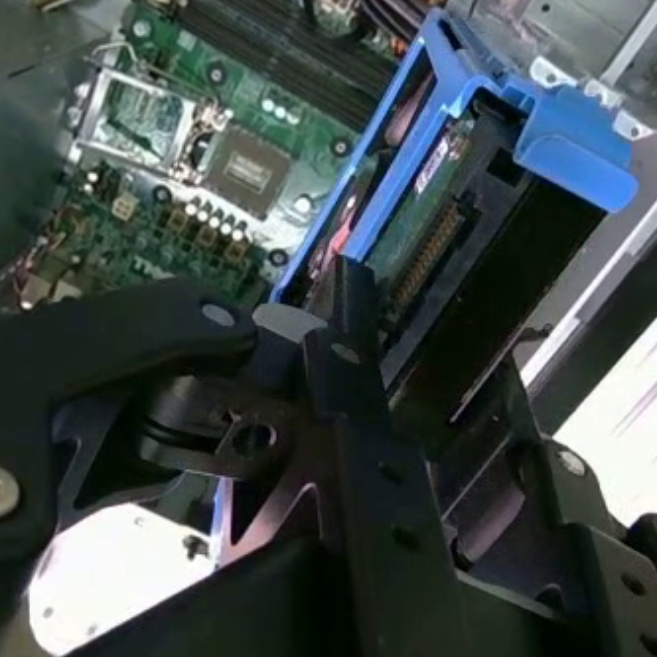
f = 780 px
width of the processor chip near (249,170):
4 cm
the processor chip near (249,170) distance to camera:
43 cm
